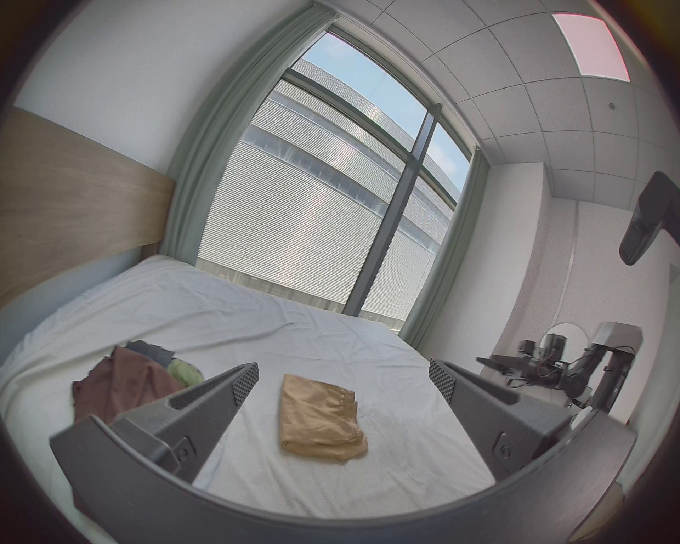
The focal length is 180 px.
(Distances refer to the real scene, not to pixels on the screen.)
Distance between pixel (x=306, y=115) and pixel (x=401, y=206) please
1.13 m
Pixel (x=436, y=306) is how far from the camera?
1.93 m
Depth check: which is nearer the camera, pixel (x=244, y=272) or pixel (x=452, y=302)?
pixel (x=244, y=272)
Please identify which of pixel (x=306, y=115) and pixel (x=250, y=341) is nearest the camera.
pixel (x=250, y=341)
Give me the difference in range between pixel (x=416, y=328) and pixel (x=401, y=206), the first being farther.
0.31 m
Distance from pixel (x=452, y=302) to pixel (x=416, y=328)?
0.56 m
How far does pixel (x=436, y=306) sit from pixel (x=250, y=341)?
1.94 m
